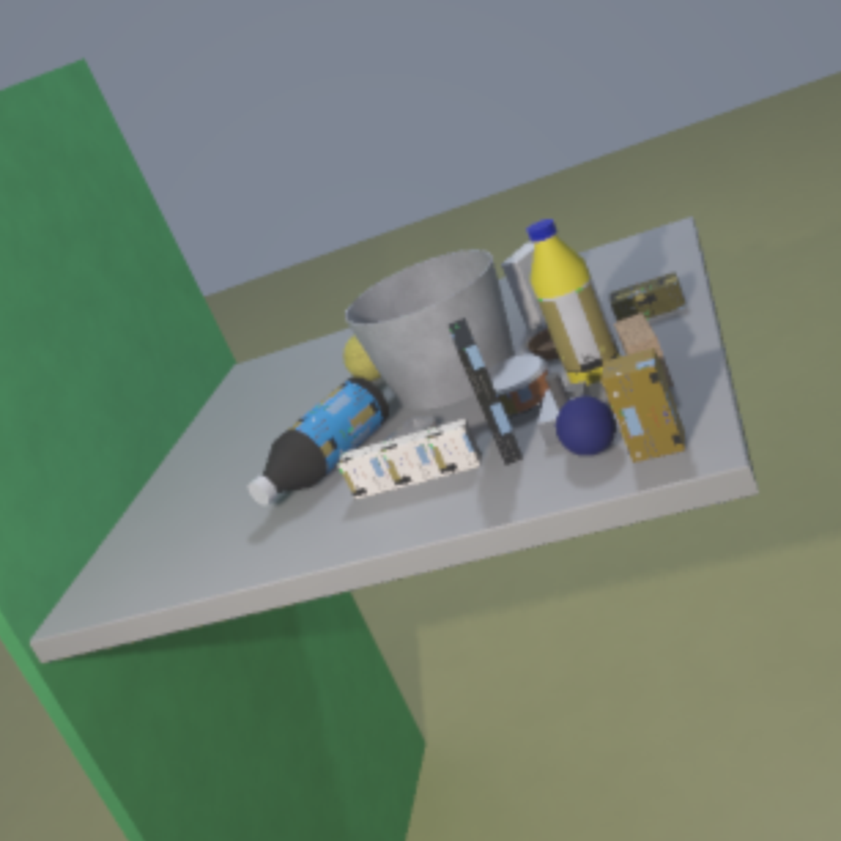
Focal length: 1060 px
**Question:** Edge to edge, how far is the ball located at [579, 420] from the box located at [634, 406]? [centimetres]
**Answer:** 1cm

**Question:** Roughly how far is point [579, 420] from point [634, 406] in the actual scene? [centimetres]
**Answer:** 6cm

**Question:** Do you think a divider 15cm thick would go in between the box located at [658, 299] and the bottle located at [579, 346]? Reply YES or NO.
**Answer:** NO

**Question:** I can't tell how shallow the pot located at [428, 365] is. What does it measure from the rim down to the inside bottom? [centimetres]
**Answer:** 12cm

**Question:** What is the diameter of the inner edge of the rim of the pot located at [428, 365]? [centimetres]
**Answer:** 19cm

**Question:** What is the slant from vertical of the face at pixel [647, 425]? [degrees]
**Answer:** 0 deg

